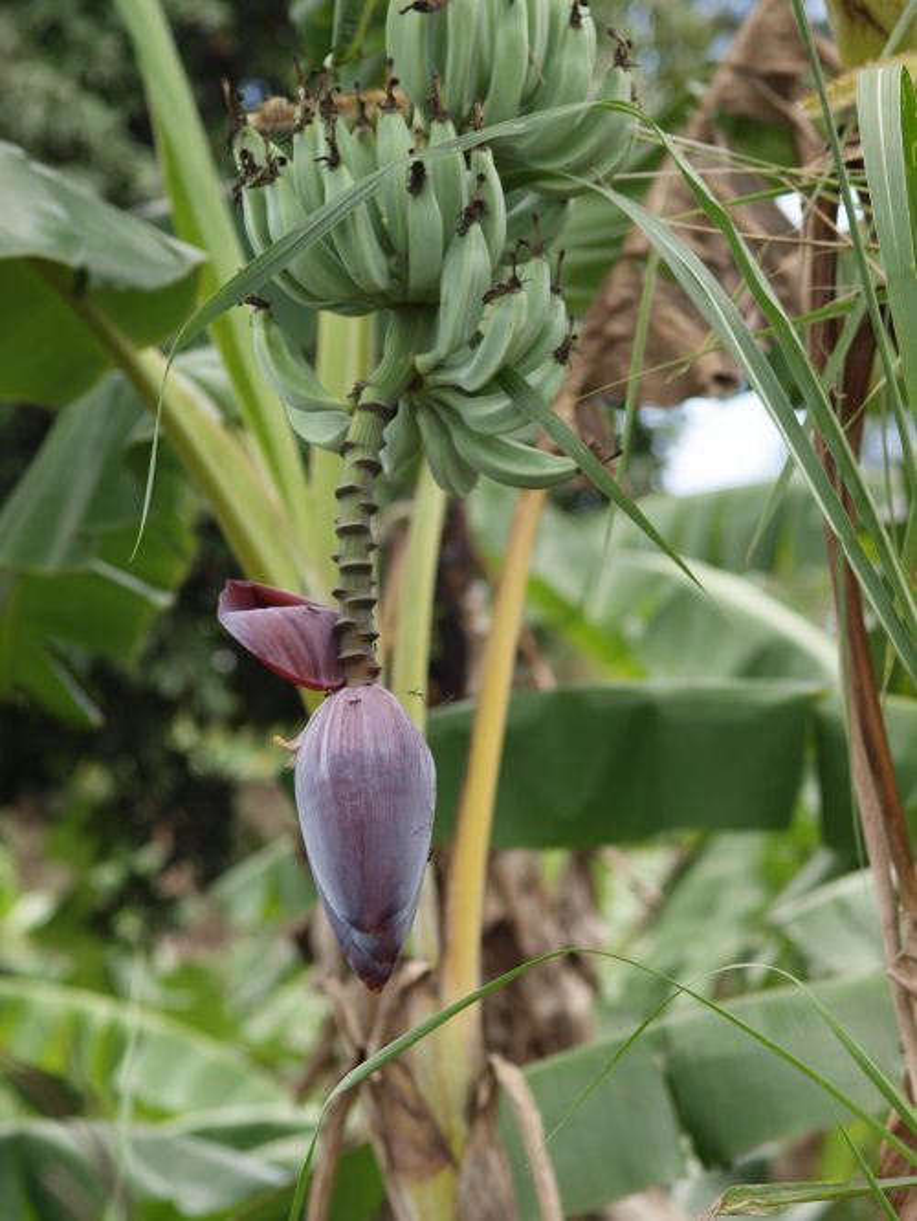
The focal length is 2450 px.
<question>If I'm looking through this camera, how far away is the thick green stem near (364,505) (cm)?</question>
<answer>175.4</answer>
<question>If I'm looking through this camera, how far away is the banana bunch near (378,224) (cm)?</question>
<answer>192.6</answer>
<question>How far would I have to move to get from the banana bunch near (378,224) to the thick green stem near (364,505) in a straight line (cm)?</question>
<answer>28.5</answer>
